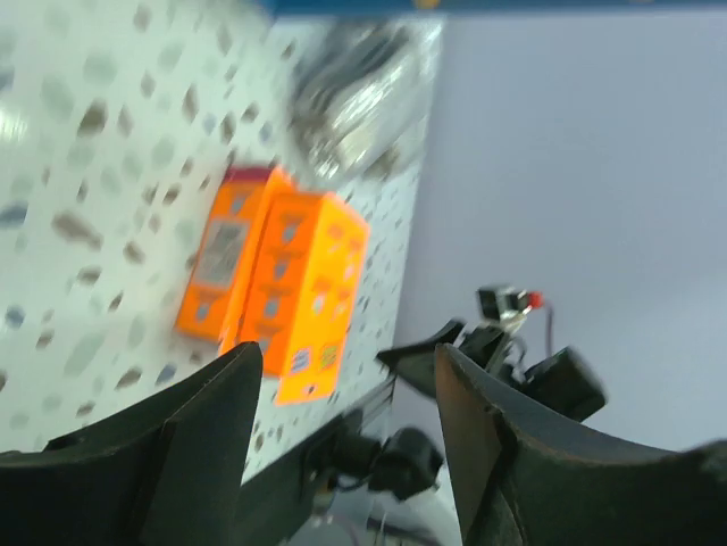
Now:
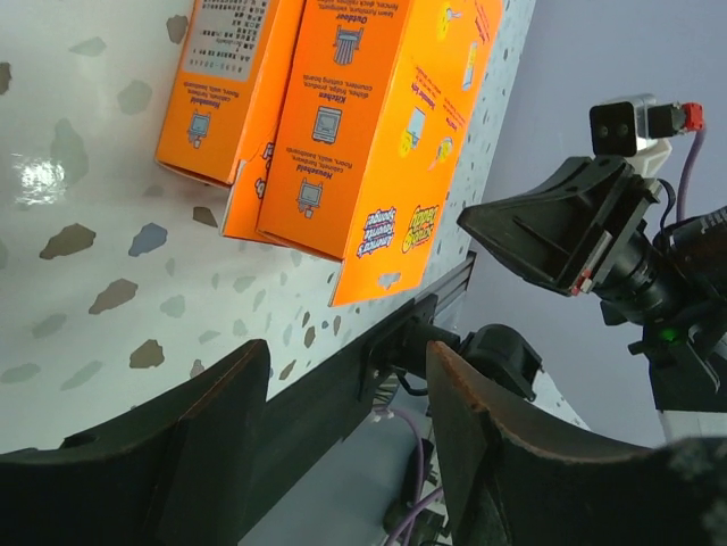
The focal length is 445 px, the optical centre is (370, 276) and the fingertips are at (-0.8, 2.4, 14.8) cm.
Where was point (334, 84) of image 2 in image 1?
[274, 289]
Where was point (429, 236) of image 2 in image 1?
[335, 361]
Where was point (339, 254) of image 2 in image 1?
[279, 373]
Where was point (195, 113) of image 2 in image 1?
[200, 304]
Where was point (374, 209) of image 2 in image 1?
[298, 349]
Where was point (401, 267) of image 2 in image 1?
[318, 381]
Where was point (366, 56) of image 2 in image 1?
[290, 276]
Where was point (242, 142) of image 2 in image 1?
[226, 318]
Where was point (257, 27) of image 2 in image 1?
[233, 264]
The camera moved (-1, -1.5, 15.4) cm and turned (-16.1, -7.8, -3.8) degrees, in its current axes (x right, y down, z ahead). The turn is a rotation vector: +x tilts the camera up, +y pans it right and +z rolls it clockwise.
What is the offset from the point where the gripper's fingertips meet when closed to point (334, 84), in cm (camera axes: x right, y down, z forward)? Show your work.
In image 1: (274, 289)
Lens distortion: small
Corrected for the turn = (274, 289) rotated by (16.1, 7.8, 3.8) degrees = (338, 158)
Parallax in y = 158 - 84 = 74 px
Pixels from centre = 158 - 276 = -118 px
Depth = (focal length * move down - pixels from centre * move ahead) / parallax = (445 * (-1.5) - (-118) * 15.4) / 74 = (-667.5 - (-1817.2)) / 74 = 1149.7 / 74 = 15.5 cm
Right of the camera = (x - centre x) * depth / focal length = (334 - 370) * 15.5 / 445 = -1.3 cm
Down from the camera = (y - centre y) * depth / focal length = (84 - 276) * 15.5 / 445 = -6.7 cm
Offset = (right, down, depth) - fingertips = (-1.3, -6.7, 15.5) - (-0.8, 2.4, 14.8) = (-0.5, -9.1, 0.7) cm
Between the fingers? no
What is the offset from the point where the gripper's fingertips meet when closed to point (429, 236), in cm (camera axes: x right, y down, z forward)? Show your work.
In image 1: (335, 361)
Lens distortion: small
Corrected for the turn = (335, 361) rotated by (16.1, 7.8, 3.8) degrees = (395, 234)
Parallax in x = 395 - 429 = -34 px
Pixels from centre = 395 - 370 = 25 px
Depth = (focal length * move right - pixels from centre * move ahead) / parallax = (445 * (-1) - 25 * 15.4) / (-34) = (-445 - 385) / (-34) = -830 / (-34) = 24.4 cm
Right of the camera = (x - centre x) * depth / focal length = (429 - 370) * 24.4 / 445 = 3.2 cm
Down from the camera = (y - centre y) * depth / focal length = (236 - 276) * 24.4 / 445 = -2.2 cm
Offset = (right, down, depth) - fingertips = (3.2, -2.2, 24.4) - (-0.8, 2.4, 14.8) = (4.0, -4.6, 9.6) cm
Between the fingers? no
